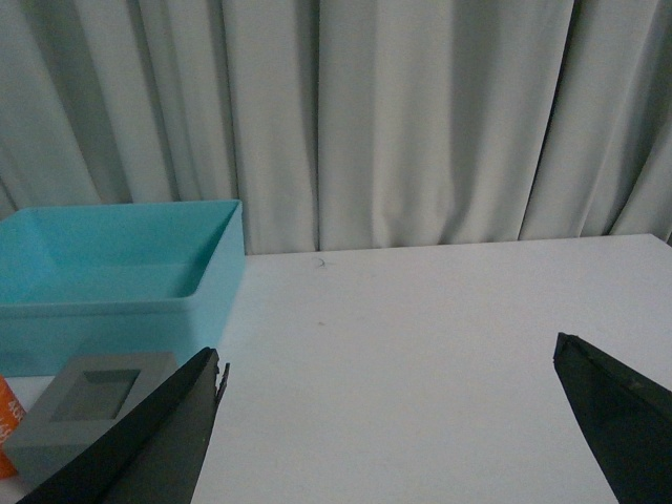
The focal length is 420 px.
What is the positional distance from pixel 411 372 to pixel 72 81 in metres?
0.54

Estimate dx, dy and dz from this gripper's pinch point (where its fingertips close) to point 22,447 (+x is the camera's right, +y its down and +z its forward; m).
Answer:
(-0.228, 0.111, 0.190)

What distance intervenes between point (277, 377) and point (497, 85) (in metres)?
0.44

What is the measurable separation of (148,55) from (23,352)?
0.36m

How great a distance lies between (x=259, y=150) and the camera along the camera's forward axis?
1.812ft

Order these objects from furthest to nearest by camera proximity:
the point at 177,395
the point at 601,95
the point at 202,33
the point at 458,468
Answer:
the point at 601,95 → the point at 202,33 → the point at 458,468 → the point at 177,395

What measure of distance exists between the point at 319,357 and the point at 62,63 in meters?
0.48

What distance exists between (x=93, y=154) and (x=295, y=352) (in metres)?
0.40

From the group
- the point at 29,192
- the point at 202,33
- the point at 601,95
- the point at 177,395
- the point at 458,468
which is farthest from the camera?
the point at 29,192

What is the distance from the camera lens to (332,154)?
1.832 ft

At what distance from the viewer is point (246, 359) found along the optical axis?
1.525 feet

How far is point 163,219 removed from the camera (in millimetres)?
594

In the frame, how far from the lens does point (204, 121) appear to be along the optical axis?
52.8 centimetres

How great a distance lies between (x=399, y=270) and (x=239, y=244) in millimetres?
231

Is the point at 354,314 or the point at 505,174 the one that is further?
the point at 505,174

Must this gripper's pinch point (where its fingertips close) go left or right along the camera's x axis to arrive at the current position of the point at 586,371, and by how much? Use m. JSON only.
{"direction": "right", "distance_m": 0.046}

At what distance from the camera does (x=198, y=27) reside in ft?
1.55

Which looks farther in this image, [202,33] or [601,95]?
[601,95]

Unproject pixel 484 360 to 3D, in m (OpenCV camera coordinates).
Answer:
(0.161, 0.113, 0.454)

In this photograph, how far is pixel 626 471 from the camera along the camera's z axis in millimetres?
80

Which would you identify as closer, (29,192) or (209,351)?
(209,351)

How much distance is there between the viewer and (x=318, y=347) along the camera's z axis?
18.83 inches

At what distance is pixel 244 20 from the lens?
46.4 centimetres

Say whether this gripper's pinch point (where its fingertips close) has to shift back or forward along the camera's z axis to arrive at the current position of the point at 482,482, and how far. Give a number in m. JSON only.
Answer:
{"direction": "forward", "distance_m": 0.237}

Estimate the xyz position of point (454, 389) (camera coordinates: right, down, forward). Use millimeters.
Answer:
(119, 133, 421)

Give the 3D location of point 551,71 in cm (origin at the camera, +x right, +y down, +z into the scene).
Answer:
(26.6, -22.9, 51.3)

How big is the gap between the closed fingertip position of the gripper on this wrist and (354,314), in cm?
42.9
